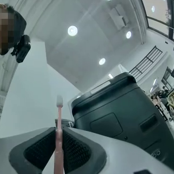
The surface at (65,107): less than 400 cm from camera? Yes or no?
yes
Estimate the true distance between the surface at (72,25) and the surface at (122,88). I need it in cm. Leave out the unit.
400.2
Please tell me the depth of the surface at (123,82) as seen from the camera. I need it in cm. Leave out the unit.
48.8
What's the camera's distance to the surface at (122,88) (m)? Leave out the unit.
0.491
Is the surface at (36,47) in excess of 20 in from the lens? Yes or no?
yes
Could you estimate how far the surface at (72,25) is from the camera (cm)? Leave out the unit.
305.5
